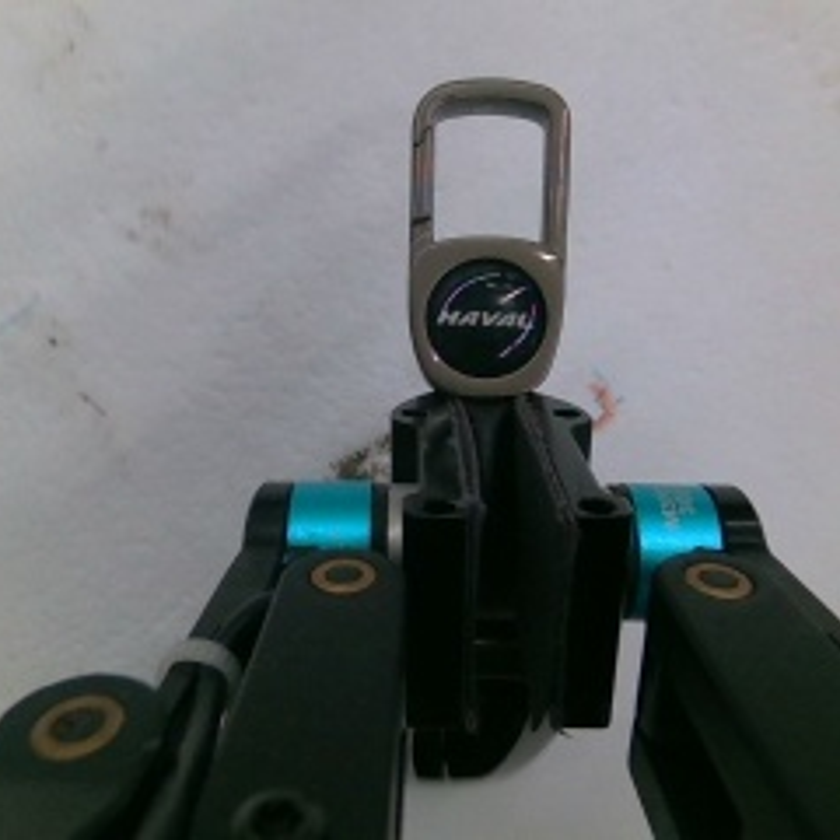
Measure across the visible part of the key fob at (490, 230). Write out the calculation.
Real span ≈ 4.7 cm
Edges: (490, 82), (490, 397)
Span in pixels = 397 − 82 = 315 px
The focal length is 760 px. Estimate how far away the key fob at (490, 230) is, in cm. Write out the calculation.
Depth = focal length × real span / span in pixels = 760 × 4.7 / 315 = 11.3 cm
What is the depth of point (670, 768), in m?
0.073
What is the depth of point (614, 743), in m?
0.180
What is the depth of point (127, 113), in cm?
16.4
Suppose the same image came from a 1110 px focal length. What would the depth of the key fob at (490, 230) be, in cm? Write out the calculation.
Depth = focal length × real span / span in pixels = 1110 × 4.7 / 315 = 16.6 cm
